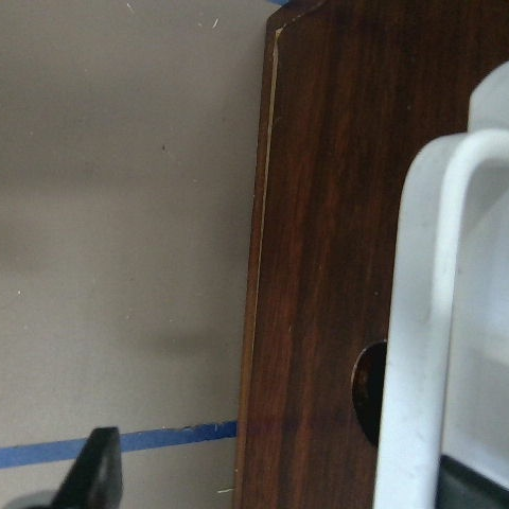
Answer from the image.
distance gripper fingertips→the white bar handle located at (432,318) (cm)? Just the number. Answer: 7.4
